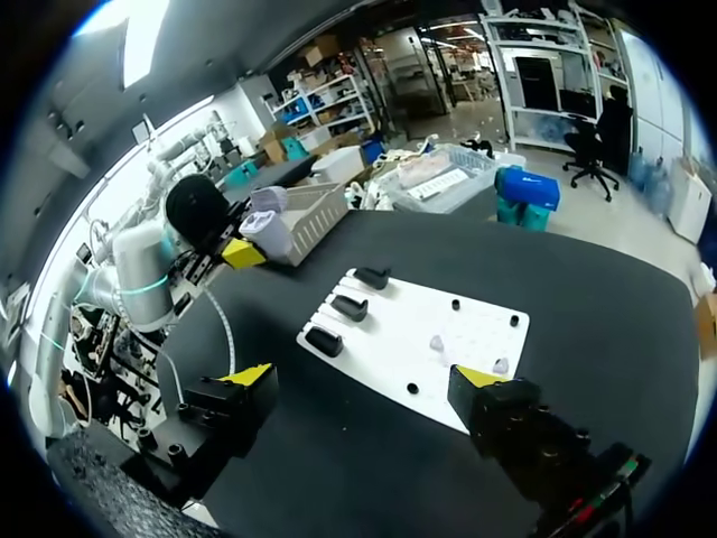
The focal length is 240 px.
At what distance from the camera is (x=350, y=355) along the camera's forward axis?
0.30m

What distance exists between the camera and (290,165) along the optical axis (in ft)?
4.71

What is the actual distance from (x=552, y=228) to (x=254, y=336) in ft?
5.84

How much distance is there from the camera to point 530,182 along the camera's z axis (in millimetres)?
935

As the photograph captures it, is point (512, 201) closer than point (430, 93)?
Yes

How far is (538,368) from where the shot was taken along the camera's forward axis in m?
0.20

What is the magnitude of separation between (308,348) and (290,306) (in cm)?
11.5

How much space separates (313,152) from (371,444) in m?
3.08

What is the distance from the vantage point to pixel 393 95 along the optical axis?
292.0 centimetres

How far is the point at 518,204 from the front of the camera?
3.477 ft

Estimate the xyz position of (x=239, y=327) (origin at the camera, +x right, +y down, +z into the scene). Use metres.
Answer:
(-0.259, 0.097, 0.438)

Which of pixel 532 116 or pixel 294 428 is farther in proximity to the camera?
pixel 532 116

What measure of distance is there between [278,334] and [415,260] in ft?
0.87

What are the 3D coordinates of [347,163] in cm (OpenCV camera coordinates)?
(-12.3, -93.0, 169.0)

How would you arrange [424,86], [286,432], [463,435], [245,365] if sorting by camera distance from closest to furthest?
[463,435] → [286,432] → [245,365] → [424,86]

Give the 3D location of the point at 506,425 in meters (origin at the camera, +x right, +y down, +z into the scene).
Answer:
(0.043, 0.043, 0.051)

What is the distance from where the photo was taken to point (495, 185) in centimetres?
110.5

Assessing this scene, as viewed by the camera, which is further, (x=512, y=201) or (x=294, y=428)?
(x=512, y=201)

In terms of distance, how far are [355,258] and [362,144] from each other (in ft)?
10.25

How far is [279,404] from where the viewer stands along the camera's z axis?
291mm

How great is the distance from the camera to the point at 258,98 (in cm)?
348.7

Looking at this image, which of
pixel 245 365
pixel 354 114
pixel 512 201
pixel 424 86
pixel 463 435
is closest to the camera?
pixel 463 435

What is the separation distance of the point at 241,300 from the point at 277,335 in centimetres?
18.6
